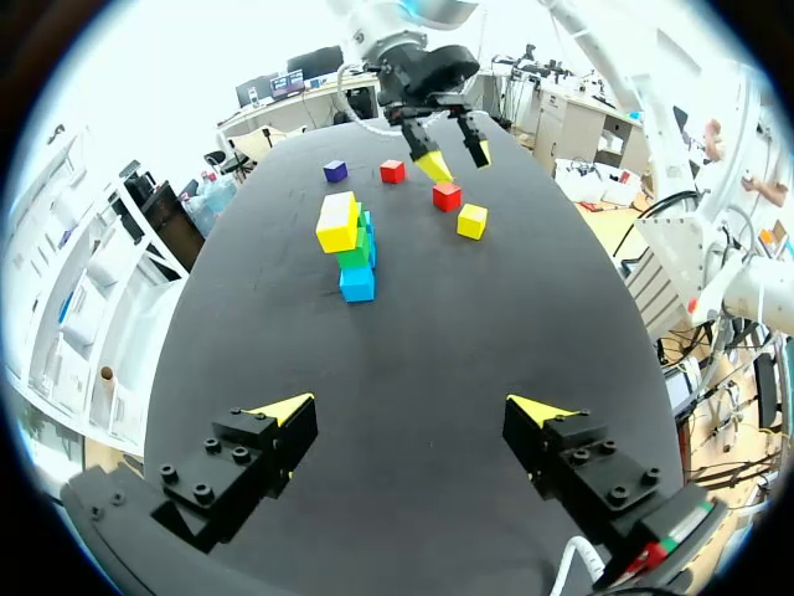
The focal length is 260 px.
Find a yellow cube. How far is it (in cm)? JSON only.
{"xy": [473, 217], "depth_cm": 30.2}
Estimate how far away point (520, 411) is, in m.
0.088
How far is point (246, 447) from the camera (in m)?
0.060
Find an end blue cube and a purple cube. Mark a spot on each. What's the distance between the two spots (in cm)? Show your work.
End blue cube: pixel (356, 282), depth ≈ 26.1 cm
Purple cube: pixel (335, 170), depth ≈ 41.5 cm
Gap across the image ≈ 23.2 cm
Depth gap = 41.5 - 26.1 = 15.4 cm
Distance = sqrt(gap across the image^2 + depth gap^2) = sqrt(23.2^2 + 15.4^2) = 27.8 cm
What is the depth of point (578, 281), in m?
0.277
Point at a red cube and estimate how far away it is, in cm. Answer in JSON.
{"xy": [392, 170], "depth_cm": 39.4}
